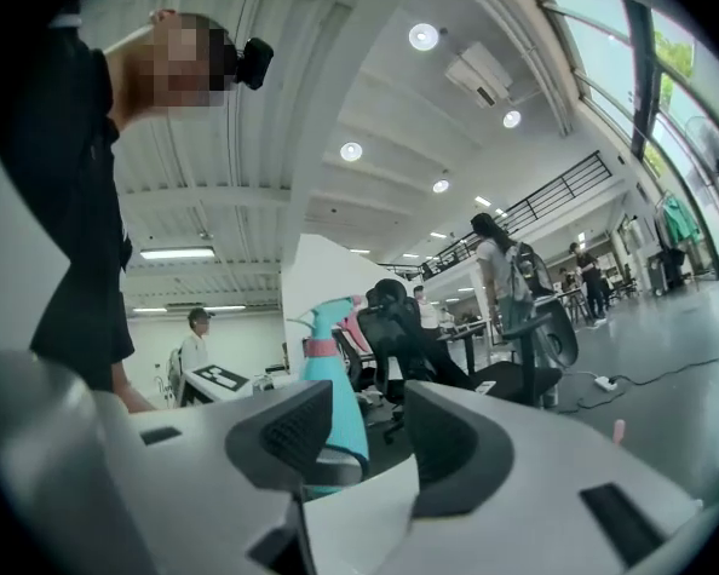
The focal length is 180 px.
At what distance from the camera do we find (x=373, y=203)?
6064 millimetres

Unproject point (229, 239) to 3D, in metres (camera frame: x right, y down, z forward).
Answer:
(-2.071, -0.772, 2.545)

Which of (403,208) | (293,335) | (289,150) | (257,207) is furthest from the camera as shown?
(403,208)

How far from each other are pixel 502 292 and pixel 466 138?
5.53m

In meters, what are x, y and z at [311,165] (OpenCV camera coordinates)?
(-0.451, -1.133, 1.502)

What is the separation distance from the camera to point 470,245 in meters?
5.67

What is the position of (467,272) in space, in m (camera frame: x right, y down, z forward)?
(3.406, -0.470, 5.227)

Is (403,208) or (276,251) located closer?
(276,251)

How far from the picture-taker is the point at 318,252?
4.12 meters

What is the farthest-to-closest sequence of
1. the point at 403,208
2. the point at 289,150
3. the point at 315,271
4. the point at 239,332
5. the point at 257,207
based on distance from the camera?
the point at 403,208
the point at 239,332
the point at 315,271
the point at 257,207
the point at 289,150

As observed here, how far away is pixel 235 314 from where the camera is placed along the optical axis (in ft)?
15.66

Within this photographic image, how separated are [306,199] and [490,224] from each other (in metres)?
1.80

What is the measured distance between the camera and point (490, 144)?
395.7 centimetres

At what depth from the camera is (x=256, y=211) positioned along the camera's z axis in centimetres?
215.8

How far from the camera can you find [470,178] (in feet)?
16.27

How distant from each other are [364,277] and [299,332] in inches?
89.51

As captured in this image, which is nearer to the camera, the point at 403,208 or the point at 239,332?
the point at 239,332

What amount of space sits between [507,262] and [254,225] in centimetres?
298.4

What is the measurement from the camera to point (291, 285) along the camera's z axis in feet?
11.03

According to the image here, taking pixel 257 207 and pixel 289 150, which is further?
pixel 257 207

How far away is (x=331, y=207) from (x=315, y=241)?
2199 millimetres

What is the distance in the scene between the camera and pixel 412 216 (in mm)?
6827

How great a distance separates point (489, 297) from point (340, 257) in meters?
3.71
